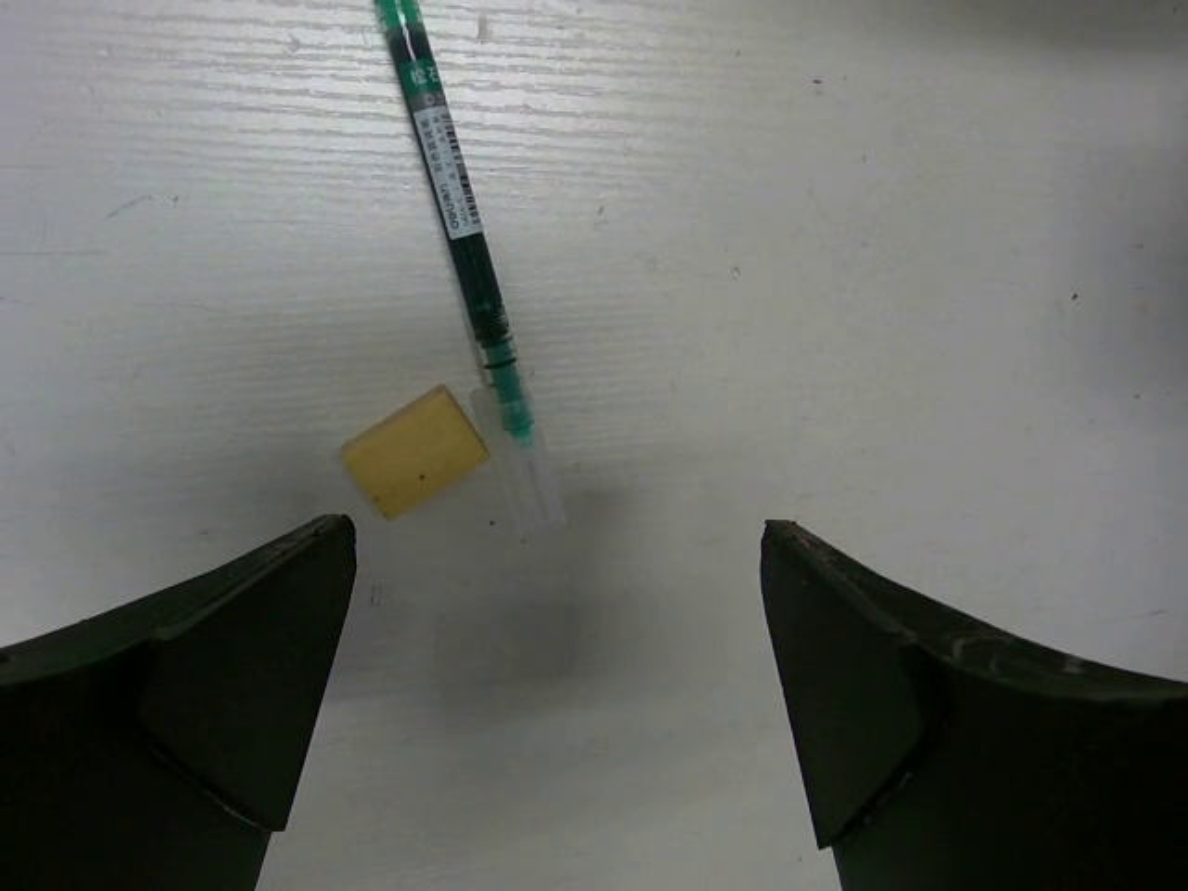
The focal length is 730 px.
<question>Where along the depth axis is the green-ended highlighter at pixel 509,426, counting from the camera? Tell me briefly.</question>
<answer>Looks like 19.7 cm.</answer>
<question>To grasp the tan eraser at pixel 427,446, what opening width is needed? Tell me briefly.</question>
<answer>Somewhere near 2.3 cm.</answer>
<question>How far does the tan eraser at pixel 427,446 lie from the point of view of this shot? Tell me briefly.</question>
<answer>Approximately 18.9 cm.</answer>
